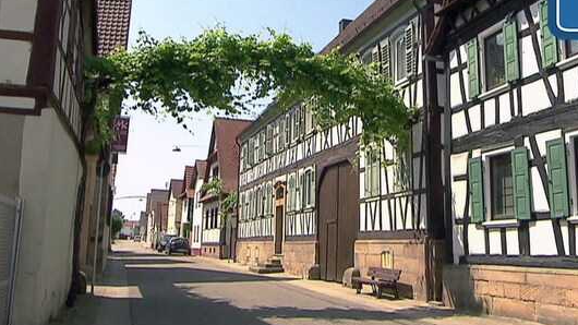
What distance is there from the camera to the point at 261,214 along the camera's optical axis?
102 ft

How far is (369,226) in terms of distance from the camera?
1819 cm

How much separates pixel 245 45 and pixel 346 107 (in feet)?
9.84

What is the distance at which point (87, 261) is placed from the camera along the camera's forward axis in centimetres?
2063

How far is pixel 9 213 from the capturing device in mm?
8455

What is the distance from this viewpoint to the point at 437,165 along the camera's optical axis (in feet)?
48.6

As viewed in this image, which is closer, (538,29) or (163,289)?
(538,29)

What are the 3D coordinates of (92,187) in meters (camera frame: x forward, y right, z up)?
(20.80, -5.76, -0.70)

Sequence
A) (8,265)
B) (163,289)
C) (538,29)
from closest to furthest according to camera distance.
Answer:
(8,265) < (538,29) < (163,289)

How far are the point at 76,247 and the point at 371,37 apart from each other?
31.5 feet

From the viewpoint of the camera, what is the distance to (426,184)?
1495 centimetres

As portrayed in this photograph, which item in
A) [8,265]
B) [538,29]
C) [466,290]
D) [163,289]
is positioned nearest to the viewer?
[8,265]

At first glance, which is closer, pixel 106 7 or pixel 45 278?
pixel 45 278

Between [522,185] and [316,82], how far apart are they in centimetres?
498

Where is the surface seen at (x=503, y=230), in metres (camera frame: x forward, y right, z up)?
(12.33, 4.00, -1.27)

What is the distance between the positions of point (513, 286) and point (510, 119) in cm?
302

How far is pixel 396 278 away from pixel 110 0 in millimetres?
10670

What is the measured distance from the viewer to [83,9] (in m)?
13.1

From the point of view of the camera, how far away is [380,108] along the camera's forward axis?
15.1 meters

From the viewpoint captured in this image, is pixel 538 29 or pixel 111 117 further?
pixel 111 117

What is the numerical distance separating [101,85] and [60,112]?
323 cm

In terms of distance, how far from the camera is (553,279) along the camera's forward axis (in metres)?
10.8

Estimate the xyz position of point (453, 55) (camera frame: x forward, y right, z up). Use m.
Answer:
(14.30, 3.57, 2.33)
